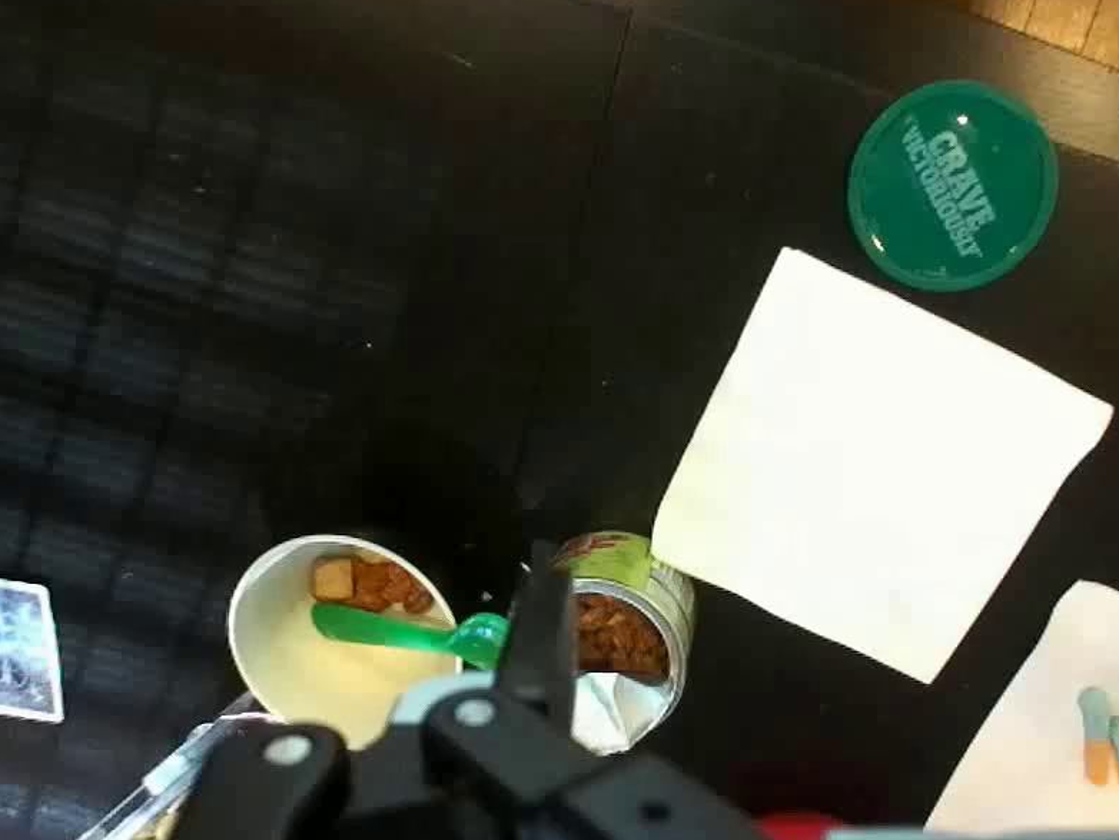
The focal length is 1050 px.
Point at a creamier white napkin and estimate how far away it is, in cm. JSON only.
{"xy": [885, 451], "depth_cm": 49.9}
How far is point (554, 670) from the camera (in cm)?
12.7
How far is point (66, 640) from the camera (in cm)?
61.2
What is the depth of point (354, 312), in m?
0.520
